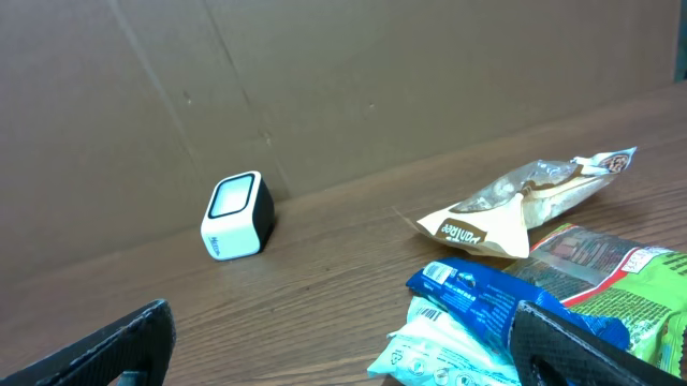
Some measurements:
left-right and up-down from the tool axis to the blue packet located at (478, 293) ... right: 100mm, down: 102mm
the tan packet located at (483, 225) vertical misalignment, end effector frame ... down: 98mm
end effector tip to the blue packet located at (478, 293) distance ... 192mm
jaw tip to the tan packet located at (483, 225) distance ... 277mm
